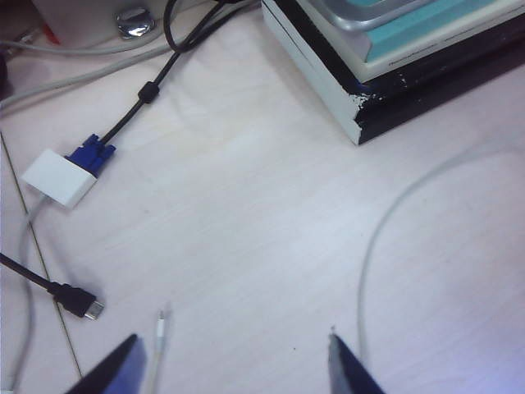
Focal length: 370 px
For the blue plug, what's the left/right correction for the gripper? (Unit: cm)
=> 17.0 to the left
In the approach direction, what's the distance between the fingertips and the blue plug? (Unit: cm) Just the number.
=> 28.1
